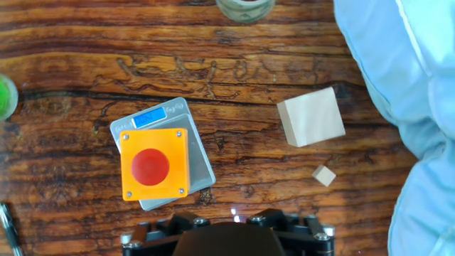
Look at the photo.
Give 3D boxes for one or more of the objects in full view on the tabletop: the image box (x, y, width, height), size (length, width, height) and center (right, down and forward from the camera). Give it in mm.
large white cube: [277, 87, 69, 60]; [65, 59, 62]; [102, -12, 414] mm
small wooden cube: [312, 165, 24, 21]; [23, 20, 21]; [129, 63, 434] mm

